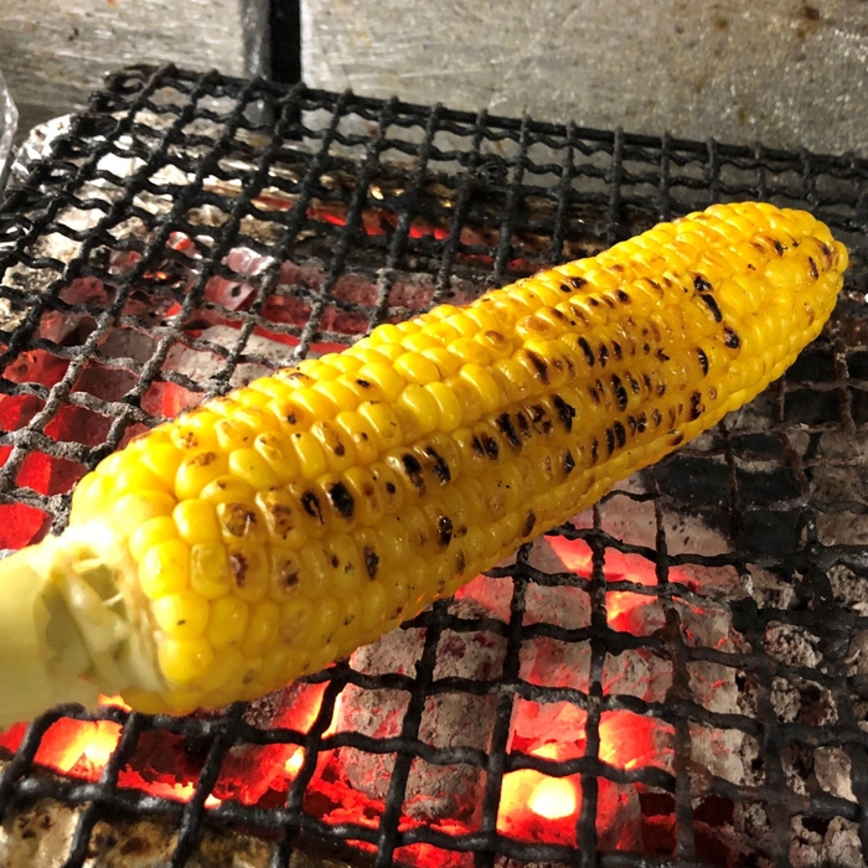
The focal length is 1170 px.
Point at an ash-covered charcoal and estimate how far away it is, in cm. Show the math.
Location: (434, 724)
Edge pixels: (404, 811), (454, 603)
Span in pixels = sqrt((454 - 404)^2 + (811 - 603)^2) = 214 px
Physical span: about 6.1 cm
Distance = focal length * physical span / span in pixels = 1170 * 6.1 / 214 = 33.4 cm
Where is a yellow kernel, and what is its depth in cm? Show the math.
Location: (140, 510)
Edge pixels: (113, 521), (172, 497)
Span in pixels = sqrt((172 - 113)^2 + (521 - 497)^2) = 64 px
Physical span: about 1.2 cm
Distance = focal length * physical span / span in pixels = 1170 * 1.2 / 64 = 21.9 cm
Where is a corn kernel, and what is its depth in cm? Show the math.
Location: (164, 568)
Edge pixels: (148, 597), (181, 542)
Span in pixels = sqrt((181 - 148)^2 + (597 - 542)^2) = 64 px
Physical span: about 1.2 cm
Distance = focal length * physical span / span in pixels = 1170 * 1.2 / 64 = 21.9 cm
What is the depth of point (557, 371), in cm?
26.9
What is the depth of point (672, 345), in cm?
29.1
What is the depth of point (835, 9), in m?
0.425
